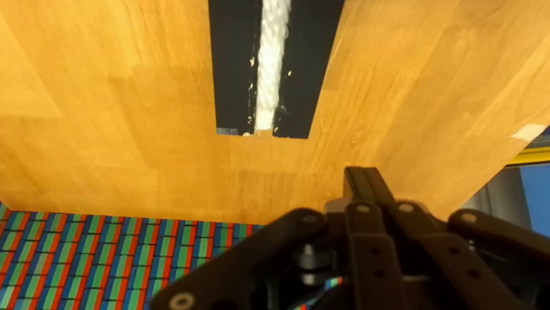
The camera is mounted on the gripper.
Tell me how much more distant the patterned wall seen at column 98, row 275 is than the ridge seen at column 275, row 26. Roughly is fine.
23 in more distance.
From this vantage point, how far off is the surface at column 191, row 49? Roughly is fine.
11 in or so.
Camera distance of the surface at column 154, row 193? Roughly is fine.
19 in from the camera.
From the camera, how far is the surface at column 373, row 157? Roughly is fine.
The camera is 16 in from the surface at column 373, row 157.
